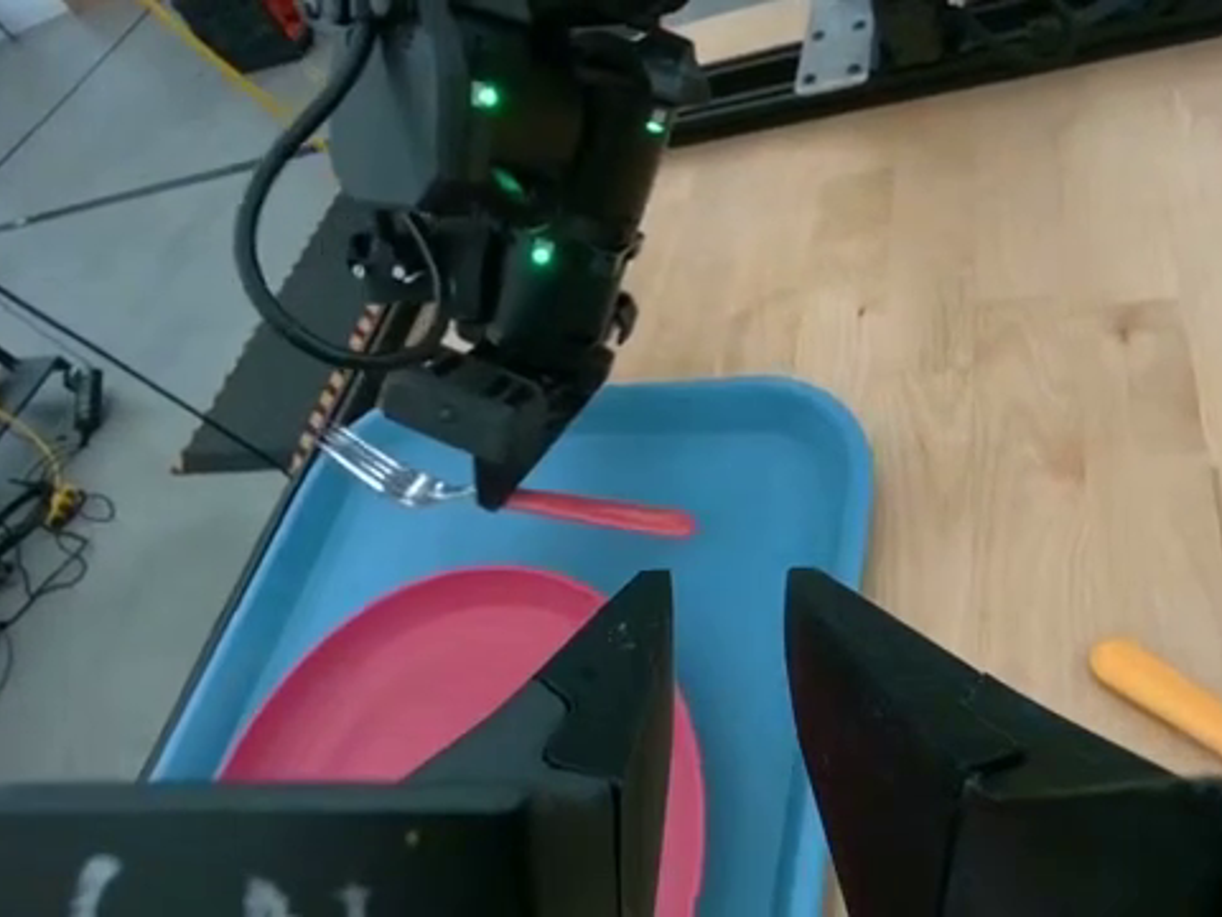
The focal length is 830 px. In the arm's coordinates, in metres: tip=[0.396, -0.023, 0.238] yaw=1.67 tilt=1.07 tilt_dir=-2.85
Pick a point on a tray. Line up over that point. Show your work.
Tray: at (742, 449)
Spot straight below the gripper: below the image
Offset right in the image ≈ -0.045 m
Offset up in the image ≈ 0.230 m
Image right, in the arm's axes = (cos(yaw), sin(yaw)) = (cos(1.67), sin(1.67)) = (-0.099, 0.995)
Image up, in the arm's axes = (-sin(yaw), cos(yaw)) = (-0.995, -0.099)
Move = offset right × image right + offset up × image up = -0.045 × (-0.099, 0.995) + 0.230 × (-0.995, -0.099) = (-0.224, -0.068) m
Goal = tip + move = (0.396, -0.023) + (-0.224, -0.068) = (0.172, -0.091) m
Distance to move = √((-0.224)² + (-0.068)²) = 0.234 m
Lined up to begin with (within 0.02 m)? 0.234 ≥ 0.02, so no
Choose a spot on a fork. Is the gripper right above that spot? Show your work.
Fork: at (408, 485)
Spot straight below the gripper: below the image
Offset right in the image ≈ -0.242 m
Offset up in the image ≈ 0.247 m
Image right, in the arm's axes = (cos(yaw), sin(yaw)) = (cos(1.67), sin(1.67)) = (-0.099, 0.995)
Image up, in the arm's axes = (-sin(yaw), cos(yaw)) = (-0.995, -0.099)
Move = offset right × image right + offset up × image up = -0.242 × (-0.099, 0.995) + 0.247 × (-0.995, -0.099) = (-0.222, -0.265) m
Goal = tip + move = (0.396, -0.023) + (-0.222, -0.265) = (0.174, -0.288) m
Distance to move = √((-0.222)² + (-0.265)²) = 0.346 m
Lined up (within 0.02 m)? 0.346 ≥ 0.02, so no
